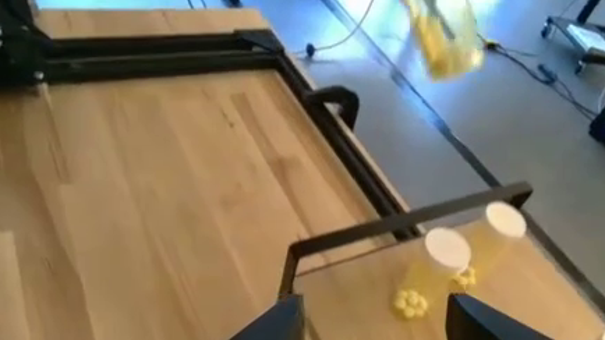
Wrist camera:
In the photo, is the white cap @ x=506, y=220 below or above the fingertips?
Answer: above
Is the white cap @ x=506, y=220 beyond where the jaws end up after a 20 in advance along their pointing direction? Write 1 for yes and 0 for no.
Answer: 0
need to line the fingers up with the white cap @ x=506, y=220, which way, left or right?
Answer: right
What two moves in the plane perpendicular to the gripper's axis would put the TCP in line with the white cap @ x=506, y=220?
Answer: right by 3.5 in and down by 1.2 in
